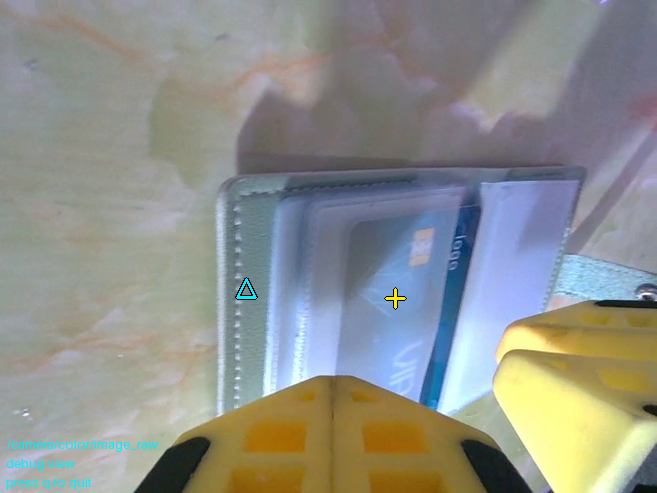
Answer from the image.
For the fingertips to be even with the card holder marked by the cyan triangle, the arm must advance 0.7 centimetres.
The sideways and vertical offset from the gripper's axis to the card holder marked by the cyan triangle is 2.0 centimetres left and 1.9 centimetres up.
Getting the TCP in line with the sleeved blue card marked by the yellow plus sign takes 1.7 centimetres right and 0.4 centimetres up.
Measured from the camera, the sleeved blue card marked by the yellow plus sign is 11.4 centimetres away.
